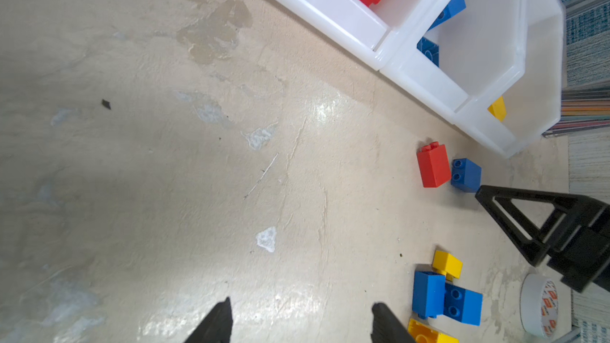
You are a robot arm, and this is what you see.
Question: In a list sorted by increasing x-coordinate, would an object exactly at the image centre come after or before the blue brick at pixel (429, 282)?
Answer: before

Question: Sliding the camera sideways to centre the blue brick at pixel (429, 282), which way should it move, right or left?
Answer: right

